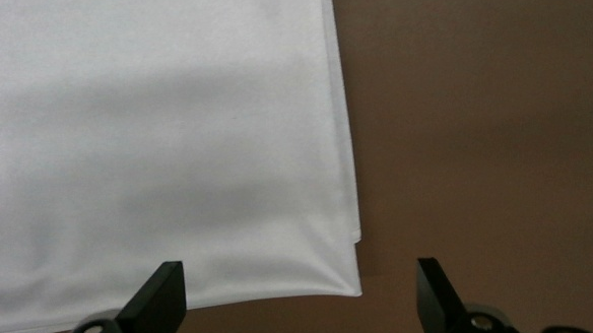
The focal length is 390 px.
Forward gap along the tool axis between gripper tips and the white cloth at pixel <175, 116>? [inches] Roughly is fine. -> Depth-wise, along the approach, the white cloth at pixel <175, 116> lies in front of the fingers by 6 in.
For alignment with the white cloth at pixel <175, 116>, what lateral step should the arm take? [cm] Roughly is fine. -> Compared with the fingertips, the white cloth at pixel <175, 116> sits off to the side by 10 cm left.
